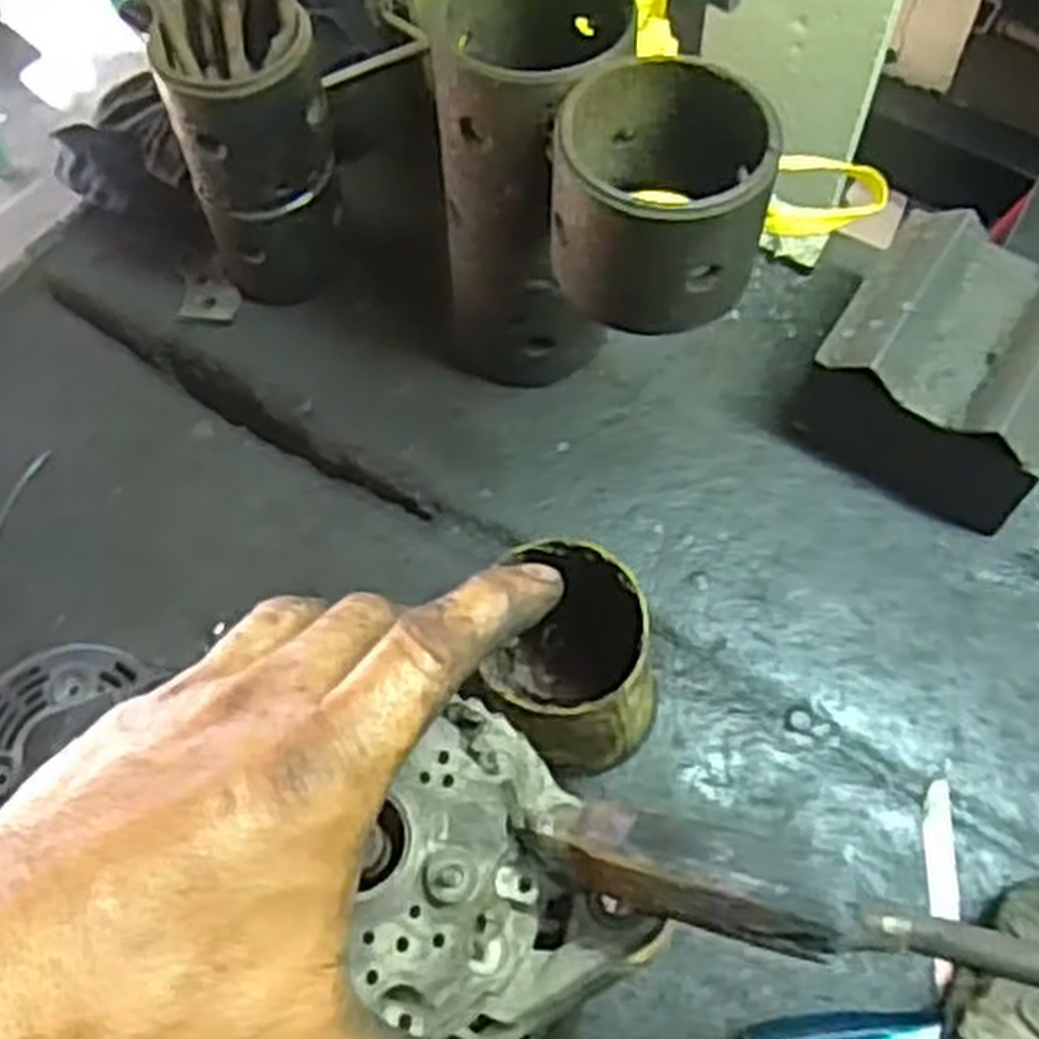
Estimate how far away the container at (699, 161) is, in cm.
48.3
